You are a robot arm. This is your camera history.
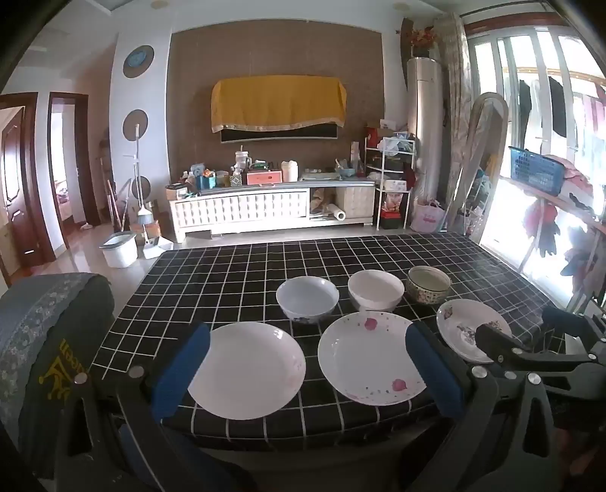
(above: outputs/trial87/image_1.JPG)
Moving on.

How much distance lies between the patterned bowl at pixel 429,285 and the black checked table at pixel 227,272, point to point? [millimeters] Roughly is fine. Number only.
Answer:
499
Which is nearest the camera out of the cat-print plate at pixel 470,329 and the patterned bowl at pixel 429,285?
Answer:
cat-print plate
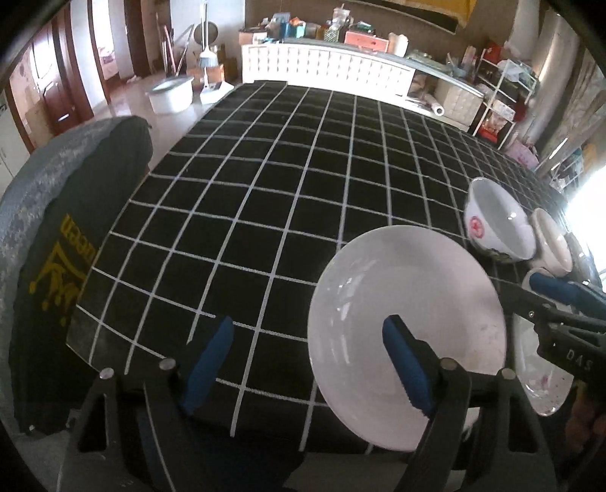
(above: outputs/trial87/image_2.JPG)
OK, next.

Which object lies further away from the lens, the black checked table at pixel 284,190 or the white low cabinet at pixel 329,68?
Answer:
white low cabinet
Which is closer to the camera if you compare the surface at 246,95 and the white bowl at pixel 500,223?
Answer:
white bowl at pixel 500,223
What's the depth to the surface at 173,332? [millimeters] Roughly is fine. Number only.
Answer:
162
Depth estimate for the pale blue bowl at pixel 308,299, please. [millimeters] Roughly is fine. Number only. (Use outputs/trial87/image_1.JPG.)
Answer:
460
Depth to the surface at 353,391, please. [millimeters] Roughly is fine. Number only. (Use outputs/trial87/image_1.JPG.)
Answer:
285
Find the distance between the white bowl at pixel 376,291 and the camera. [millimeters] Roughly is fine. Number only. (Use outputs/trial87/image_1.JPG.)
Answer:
479
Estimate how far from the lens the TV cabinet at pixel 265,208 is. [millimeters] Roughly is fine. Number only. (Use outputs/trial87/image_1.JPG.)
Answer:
1829
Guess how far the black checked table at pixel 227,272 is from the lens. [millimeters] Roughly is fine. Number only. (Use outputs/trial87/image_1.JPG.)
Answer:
591
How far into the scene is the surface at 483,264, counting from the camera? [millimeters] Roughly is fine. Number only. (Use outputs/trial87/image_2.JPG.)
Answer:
223
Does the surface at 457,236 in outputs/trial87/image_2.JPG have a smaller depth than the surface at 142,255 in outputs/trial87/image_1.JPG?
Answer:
Yes.
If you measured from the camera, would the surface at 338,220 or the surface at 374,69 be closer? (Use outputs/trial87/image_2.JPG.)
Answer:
surface at 338,220
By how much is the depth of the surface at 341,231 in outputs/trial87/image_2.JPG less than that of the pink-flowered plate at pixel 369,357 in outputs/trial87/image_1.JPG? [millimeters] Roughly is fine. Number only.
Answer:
117
